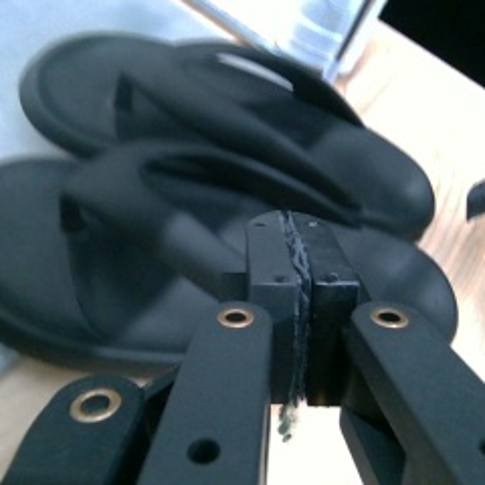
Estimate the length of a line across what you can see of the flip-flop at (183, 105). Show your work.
Physical span ≈ 26.9 cm
Opposite edges: (29, 67), (415, 164)
Span in pixels = √((415 − 29)² + (164 − 67)²) = 398 px
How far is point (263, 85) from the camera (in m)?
0.32
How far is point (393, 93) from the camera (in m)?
0.42
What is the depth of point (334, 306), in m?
0.08
